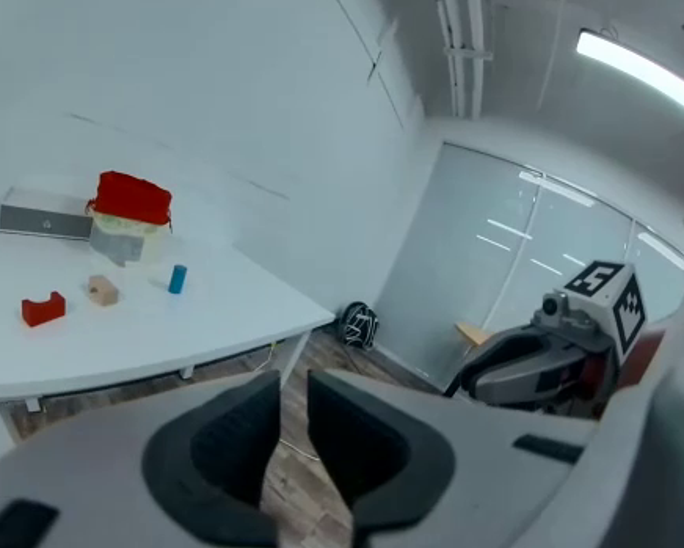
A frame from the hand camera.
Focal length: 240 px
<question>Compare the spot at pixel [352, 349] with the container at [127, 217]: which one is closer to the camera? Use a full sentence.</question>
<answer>Between the spot at pixel [352, 349] and the container at [127, 217], the one more in the foreground is the container at [127, 217].</answer>
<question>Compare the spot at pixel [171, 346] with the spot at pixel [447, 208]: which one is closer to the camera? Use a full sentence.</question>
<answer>Between the spot at pixel [171, 346] and the spot at pixel [447, 208], the one more in the foreground is the spot at pixel [171, 346].</answer>
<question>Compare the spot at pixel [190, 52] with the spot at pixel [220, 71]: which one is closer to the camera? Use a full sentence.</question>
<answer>Between the spot at pixel [190, 52] and the spot at pixel [220, 71], the one more in the foreground is the spot at pixel [190, 52].</answer>
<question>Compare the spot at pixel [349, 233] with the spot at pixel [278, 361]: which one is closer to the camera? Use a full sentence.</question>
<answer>Between the spot at pixel [349, 233] and the spot at pixel [278, 361], the one more in the foreground is the spot at pixel [278, 361].</answer>
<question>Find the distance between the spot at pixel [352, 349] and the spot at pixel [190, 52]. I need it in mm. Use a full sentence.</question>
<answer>The vector from the spot at pixel [352, 349] to the spot at pixel [190, 52] has a length of 2485 millimetres.</answer>
